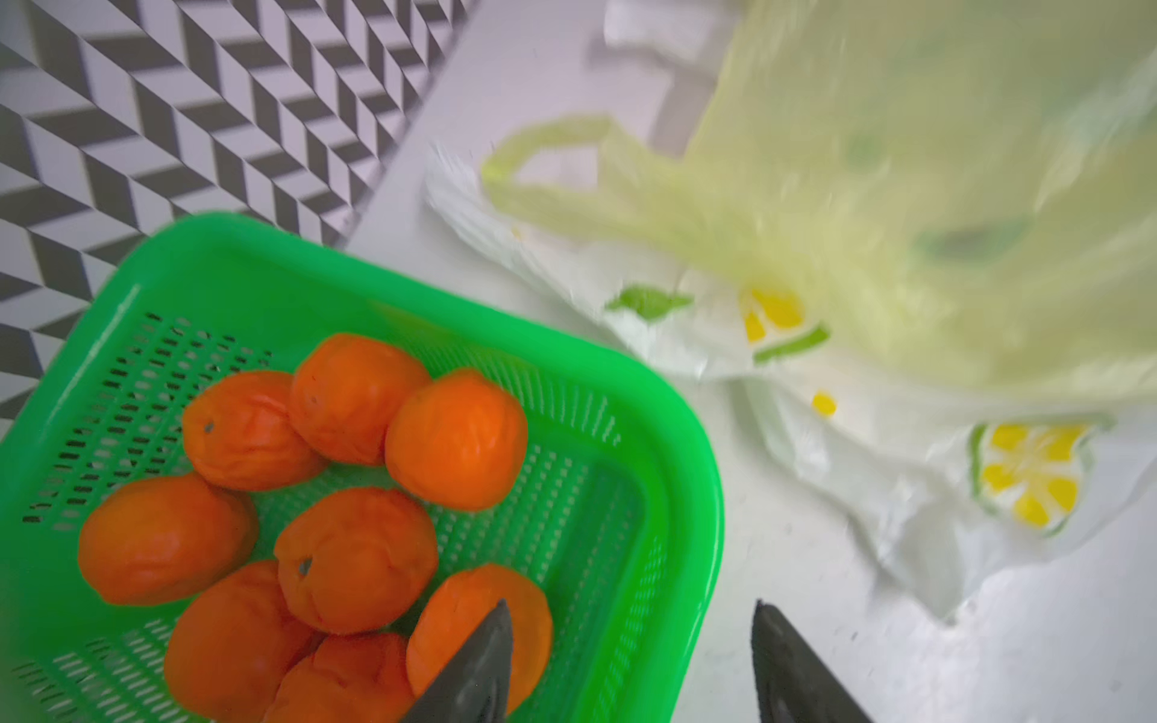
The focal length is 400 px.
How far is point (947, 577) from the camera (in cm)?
20.8
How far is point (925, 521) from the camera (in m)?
0.214
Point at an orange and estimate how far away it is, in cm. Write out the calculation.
Position in the image: (455, 440)
Endpoints: (403, 405), (516, 480)
Size in pixels = sqrt((516 - 403)^2 + (480 - 405)^2) = 136 px
Actual size ≈ 6.7 cm
Depth = focal length * actual size / size in pixels = 400 * 6.7 / 136 = 19.7 cm
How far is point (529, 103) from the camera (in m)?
0.335
